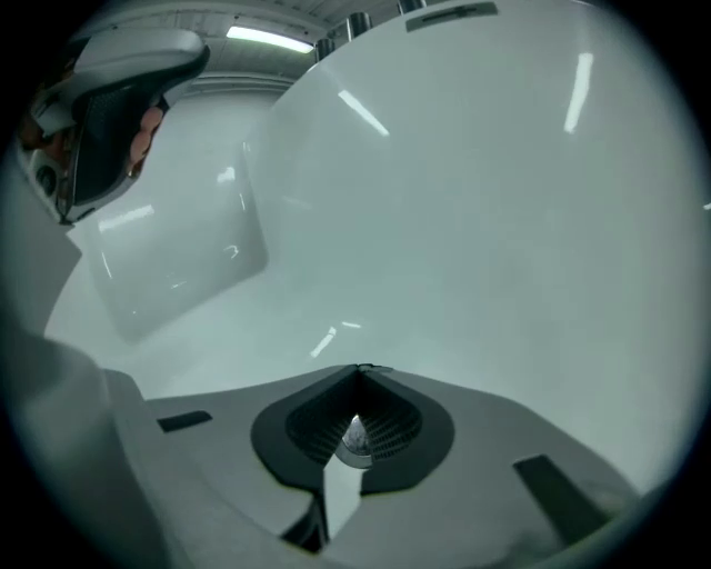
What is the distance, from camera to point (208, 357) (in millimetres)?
415

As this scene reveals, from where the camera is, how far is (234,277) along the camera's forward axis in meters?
0.426

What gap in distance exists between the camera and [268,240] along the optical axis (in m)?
0.418

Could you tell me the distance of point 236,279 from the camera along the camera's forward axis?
426mm

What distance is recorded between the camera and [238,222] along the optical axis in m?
0.431

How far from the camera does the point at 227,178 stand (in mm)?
437

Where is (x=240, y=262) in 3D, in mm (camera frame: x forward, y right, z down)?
(427, -332, -62)

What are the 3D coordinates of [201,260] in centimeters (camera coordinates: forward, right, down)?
(41.5, -48.2, -7.4)

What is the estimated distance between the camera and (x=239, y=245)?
1.406 ft

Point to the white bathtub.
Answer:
[479,200]

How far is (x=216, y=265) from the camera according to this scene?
0.425 metres

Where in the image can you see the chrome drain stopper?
(352, 439)
